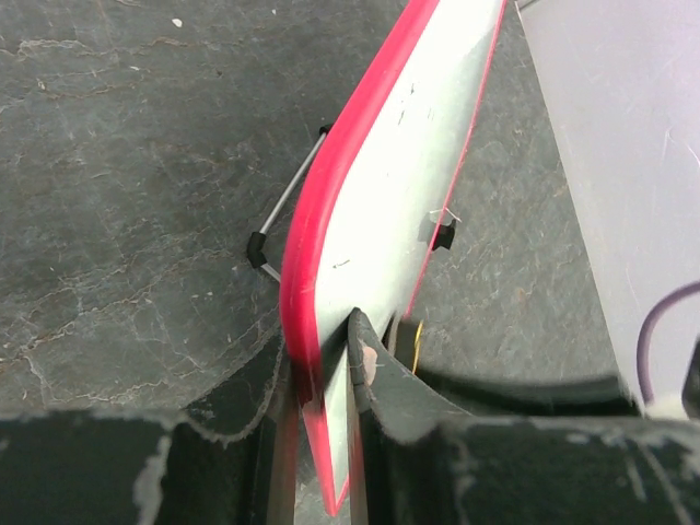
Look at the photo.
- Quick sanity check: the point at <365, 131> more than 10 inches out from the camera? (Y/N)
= N.
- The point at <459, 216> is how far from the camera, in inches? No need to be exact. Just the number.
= 21
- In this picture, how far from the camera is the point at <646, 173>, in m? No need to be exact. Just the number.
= 0.74
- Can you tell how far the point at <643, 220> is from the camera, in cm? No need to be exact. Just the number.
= 75
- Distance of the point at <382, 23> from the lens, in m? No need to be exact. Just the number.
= 0.50
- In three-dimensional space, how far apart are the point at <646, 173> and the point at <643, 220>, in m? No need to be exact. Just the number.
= 0.07
